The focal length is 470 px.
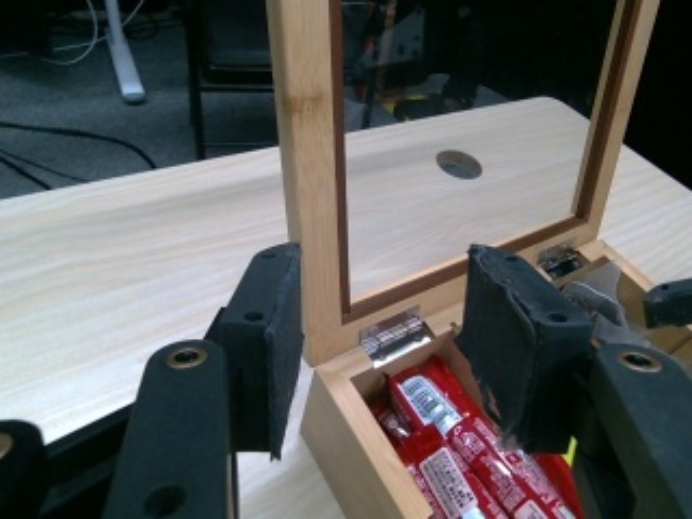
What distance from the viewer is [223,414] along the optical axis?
58mm

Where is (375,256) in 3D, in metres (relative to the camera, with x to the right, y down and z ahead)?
(0.014, -0.002, 0.226)

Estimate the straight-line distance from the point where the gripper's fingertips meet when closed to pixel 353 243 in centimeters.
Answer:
10.4

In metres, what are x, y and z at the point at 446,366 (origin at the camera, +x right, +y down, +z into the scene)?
(0.054, 0.058, 0.254)

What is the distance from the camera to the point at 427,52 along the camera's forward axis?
192 mm

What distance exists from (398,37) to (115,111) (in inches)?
61.71

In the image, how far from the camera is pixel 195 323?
311 millimetres

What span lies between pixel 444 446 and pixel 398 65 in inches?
6.24

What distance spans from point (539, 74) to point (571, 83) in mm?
31

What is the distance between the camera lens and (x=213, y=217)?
38.0 centimetres

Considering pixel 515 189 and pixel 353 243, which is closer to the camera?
pixel 353 243

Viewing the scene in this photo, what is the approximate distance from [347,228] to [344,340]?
59 mm

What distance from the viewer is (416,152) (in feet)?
0.706

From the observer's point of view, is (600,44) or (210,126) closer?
(600,44)

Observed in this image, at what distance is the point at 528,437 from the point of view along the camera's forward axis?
0.079 meters

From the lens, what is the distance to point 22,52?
1623mm

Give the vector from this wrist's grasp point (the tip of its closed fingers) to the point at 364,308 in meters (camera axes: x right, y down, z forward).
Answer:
(-0.001, 0.016, 0.115)

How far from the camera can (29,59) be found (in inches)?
63.16

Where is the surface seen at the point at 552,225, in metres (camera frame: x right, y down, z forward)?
(0.132, -0.021, 0.300)

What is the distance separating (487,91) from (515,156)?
4.8 centimetres

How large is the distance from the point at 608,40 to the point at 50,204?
393 mm

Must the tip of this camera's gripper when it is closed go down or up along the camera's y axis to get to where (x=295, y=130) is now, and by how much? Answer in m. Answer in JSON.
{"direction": "up", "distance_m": 0.054}

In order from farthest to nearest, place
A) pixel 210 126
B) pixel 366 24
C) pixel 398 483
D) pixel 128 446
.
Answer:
pixel 210 126, pixel 398 483, pixel 366 24, pixel 128 446

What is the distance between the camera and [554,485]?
203 mm

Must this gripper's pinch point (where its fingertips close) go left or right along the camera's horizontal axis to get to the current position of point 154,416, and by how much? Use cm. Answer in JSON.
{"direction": "left", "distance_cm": 3.3}

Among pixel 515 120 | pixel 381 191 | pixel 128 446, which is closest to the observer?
pixel 128 446
